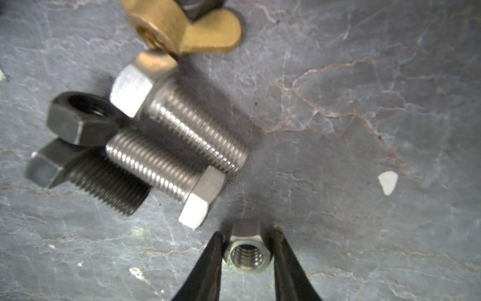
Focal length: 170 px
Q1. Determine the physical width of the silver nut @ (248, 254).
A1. The silver nut @ (248, 254): about 2.0 cm.

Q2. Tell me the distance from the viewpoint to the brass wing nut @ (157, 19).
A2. Roughly 5.2 cm from the viewpoint.

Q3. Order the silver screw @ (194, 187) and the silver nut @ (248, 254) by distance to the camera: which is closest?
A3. The closer one is the silver screw.

